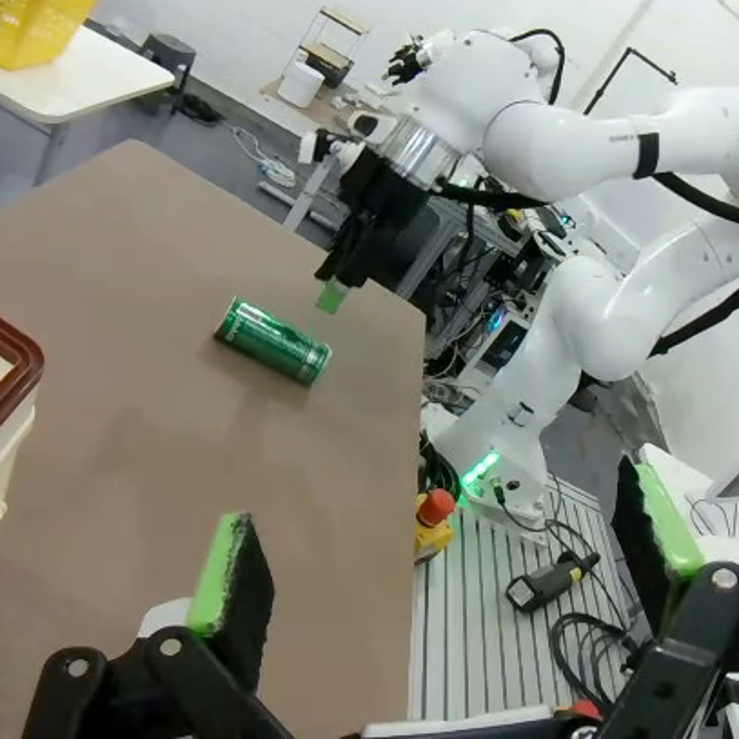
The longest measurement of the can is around 5.0 inches.
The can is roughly 2.1 inches across.
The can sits 29.4 inches from the camera.
